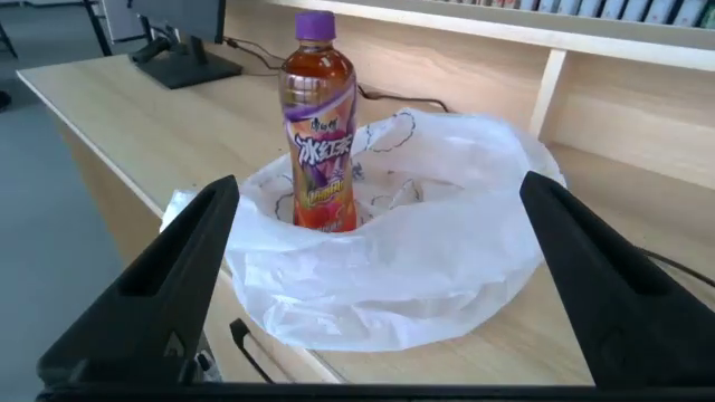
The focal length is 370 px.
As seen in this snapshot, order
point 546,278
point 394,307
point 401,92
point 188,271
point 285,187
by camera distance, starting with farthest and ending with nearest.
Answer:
point 401,92 → point 285,187 → point 546,278 → point 394,307 → point 188,271

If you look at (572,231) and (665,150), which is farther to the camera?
(665,150)

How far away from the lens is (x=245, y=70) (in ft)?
2.491

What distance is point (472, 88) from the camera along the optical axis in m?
0.593

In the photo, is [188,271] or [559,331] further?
[559,331]

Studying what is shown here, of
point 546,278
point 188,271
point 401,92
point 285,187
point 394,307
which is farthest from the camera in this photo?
point 401,92

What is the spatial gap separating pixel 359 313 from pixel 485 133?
219 millimetres

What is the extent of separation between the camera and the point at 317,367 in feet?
0.807

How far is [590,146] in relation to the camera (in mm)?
508

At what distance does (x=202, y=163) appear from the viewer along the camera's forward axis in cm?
46.3

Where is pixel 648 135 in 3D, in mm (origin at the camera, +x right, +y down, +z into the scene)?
(371, -83, 457)

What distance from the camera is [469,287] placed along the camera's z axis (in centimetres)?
21.9

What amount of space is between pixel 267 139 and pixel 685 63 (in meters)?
0.473

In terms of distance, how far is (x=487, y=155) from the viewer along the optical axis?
0.344 m

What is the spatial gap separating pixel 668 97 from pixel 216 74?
724 mm

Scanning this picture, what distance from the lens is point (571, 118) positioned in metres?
0.512

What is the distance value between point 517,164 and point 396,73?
0.440m

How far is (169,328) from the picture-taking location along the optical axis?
0.074 metres

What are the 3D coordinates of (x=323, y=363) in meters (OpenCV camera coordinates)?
(-0.021, 0.108, 0.244)

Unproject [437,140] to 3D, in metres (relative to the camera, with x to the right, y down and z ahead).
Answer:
(0.087, -0.065, 0.387)

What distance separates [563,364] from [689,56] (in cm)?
32.0

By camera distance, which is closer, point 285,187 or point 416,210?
point 416,210

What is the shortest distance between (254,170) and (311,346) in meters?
0.263
